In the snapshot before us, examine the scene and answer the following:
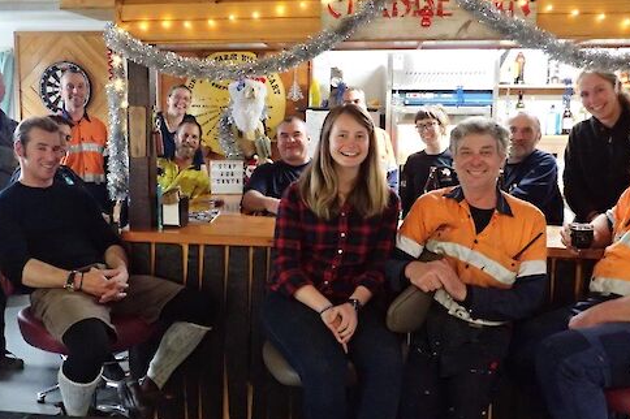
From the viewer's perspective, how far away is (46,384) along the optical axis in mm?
3261

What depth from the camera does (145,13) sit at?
8.65 feet

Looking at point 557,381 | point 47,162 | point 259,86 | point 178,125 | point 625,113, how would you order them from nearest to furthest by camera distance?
point 557,381
point 47,162
point 625,113
point 178,125
point 259,86

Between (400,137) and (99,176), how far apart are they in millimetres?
3101

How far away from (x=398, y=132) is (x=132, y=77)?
3739 millimetres

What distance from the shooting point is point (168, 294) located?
2557 mm

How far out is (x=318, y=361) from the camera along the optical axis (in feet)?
6.83

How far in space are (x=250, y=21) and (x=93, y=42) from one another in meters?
5.19

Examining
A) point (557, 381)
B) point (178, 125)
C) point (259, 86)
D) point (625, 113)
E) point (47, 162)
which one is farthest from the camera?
point (259, 86)

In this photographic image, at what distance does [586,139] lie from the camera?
10.7 feet

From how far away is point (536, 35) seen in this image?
245 cm

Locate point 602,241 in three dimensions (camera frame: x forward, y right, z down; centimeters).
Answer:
(251, 110, 12)

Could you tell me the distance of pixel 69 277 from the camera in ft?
7.75

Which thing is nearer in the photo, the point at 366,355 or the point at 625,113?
the point at 366,355

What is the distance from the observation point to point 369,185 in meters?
2.37

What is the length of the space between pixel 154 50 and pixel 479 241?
1494 mm

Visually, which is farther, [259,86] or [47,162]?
[259,86]

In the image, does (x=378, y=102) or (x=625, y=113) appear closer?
(x=625, y=113)

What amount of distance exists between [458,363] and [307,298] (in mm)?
559

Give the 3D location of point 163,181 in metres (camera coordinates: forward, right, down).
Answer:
(3.76, -0.90, -0.17)

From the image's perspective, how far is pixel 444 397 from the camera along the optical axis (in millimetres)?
2304

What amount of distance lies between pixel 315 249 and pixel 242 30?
3.23 ft

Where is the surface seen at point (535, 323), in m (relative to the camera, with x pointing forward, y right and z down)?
(2.36, 0.80, 0.41)
